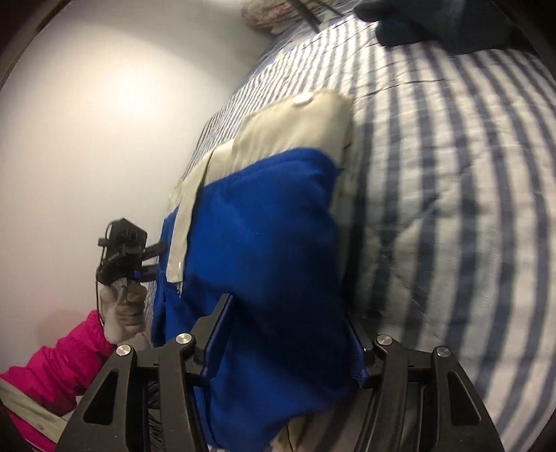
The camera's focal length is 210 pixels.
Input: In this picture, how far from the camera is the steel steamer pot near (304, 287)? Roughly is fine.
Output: Steel steamer pot not visible.
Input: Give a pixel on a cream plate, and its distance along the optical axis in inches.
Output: Not in view.
Input: What is the depth value of the spot at (442, 191)? Roughly is fine.
Output: 4 in.
